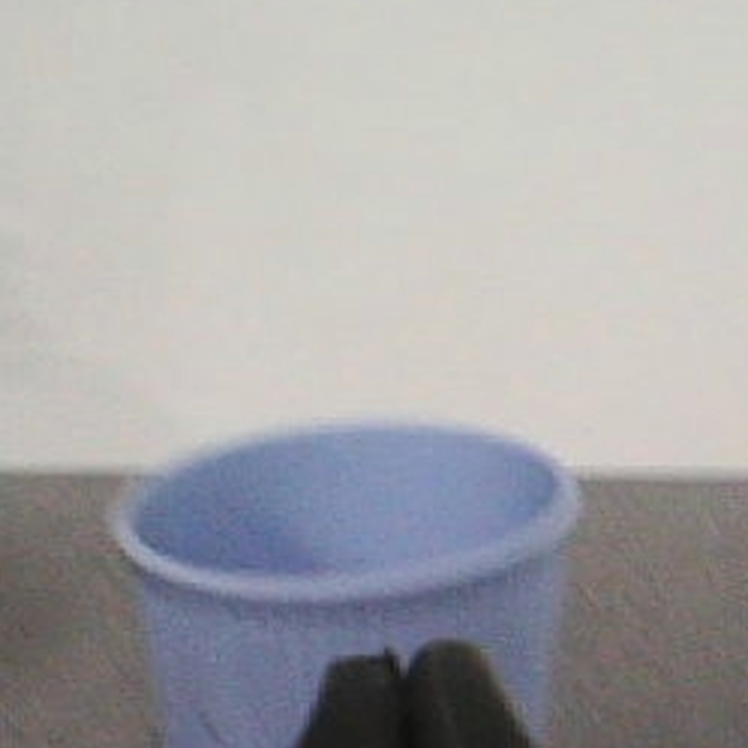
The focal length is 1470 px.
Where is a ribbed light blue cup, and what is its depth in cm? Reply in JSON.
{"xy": [292, 554], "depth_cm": 30.1}
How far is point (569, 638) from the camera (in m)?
0.438
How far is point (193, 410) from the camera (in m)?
0.579
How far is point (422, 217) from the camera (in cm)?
55.0
